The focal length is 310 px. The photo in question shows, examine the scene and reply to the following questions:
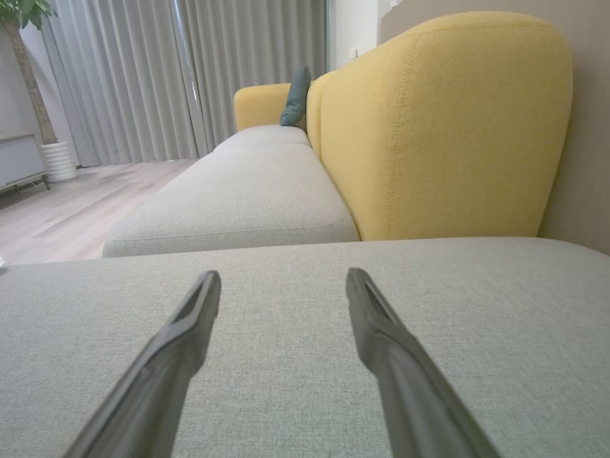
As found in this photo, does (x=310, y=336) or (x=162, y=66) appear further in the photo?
(x=162, y=66)

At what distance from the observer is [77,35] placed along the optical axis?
3.165m

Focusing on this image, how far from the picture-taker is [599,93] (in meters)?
0.495

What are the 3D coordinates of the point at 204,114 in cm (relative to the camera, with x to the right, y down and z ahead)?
(-114.0, -129.2, 355.7)

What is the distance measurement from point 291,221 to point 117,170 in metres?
3.380

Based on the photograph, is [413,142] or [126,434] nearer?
[126,434]

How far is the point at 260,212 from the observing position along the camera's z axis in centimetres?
66.6

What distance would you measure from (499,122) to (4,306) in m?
0.722

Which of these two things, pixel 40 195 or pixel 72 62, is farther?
pixel 72 62

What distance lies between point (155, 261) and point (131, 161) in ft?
12.630

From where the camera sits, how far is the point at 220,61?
3383mm

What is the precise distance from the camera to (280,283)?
0.341 meters

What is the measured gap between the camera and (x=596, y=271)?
0.368 meters

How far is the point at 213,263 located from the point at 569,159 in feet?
1.946

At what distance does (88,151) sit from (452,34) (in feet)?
13.877

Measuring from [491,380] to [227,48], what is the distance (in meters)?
3.823

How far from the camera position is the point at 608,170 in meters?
0.488

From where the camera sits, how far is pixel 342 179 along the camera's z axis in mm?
899

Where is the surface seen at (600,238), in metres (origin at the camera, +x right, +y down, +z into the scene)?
(0.454, 0.015, 0.504)

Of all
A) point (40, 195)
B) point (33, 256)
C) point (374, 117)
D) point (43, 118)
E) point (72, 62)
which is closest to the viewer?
point (374, 117)

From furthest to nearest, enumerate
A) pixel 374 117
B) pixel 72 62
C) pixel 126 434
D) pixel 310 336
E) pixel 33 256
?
1. pixel 72 62
2. pixel 33 256
3. pixel 374 117
4. pixel 310 336
5. pixel 126 434

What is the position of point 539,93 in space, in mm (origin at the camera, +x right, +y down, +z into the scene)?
(354, -204, 509)

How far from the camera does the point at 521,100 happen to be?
0.509 metres
